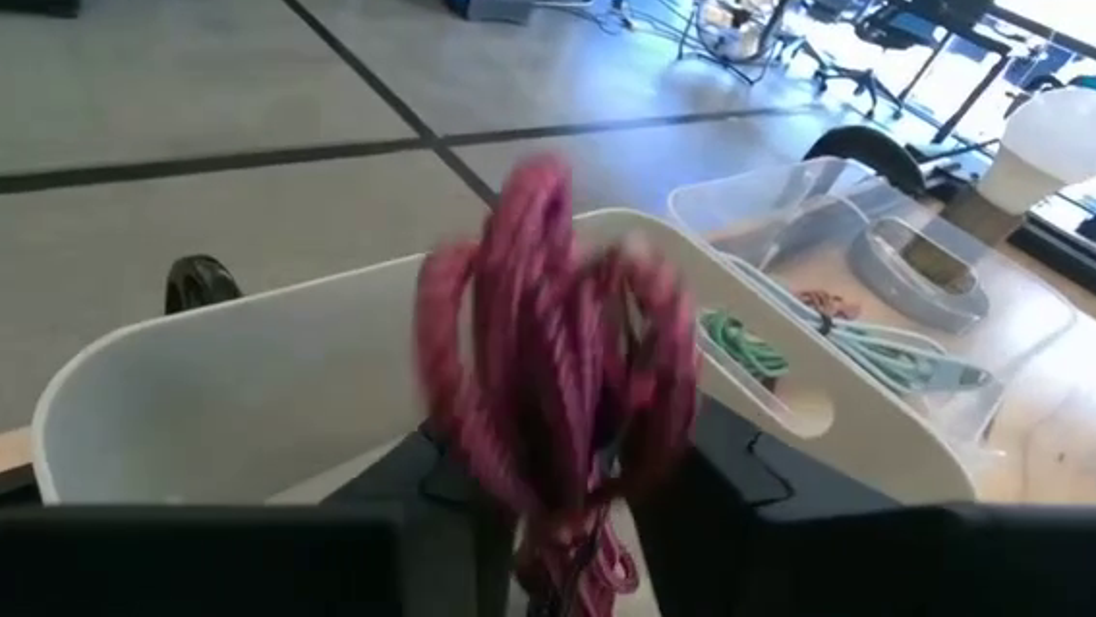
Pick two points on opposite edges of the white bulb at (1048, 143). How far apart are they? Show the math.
True span ≈ 5.6 cm
Endpoints: (1027, 102), (1070, 185)
Span in the image = √((1070 − 1027)² + (185 − 102)²) = 93 px
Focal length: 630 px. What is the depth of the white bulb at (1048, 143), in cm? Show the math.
Distance = focal length × true span ÷ span in the image = 630 × 5.6 ÷ 93 = 37.9 cm
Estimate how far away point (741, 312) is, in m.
0.214
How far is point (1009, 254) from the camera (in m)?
0.587
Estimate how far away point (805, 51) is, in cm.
431.1
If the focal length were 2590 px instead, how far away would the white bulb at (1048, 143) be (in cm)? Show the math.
Distance = focal length × true span ÷ span in the image = 2590 × 5.6 ÷ 93 = 156.0 cm
